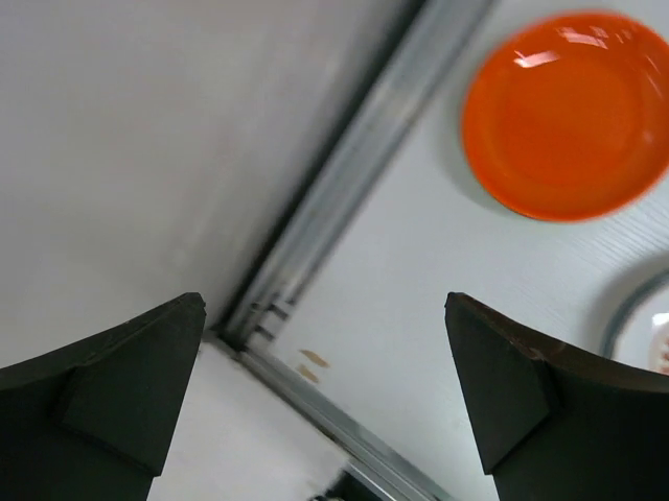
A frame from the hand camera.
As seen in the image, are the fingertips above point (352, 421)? Yes.
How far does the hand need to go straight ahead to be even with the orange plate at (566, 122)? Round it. The orange plate at (566, 122) is 20 centimetres ahead.
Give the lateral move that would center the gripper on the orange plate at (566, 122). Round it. Something like 19 centimetres to the right.
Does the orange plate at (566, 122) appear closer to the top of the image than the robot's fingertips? Yes.
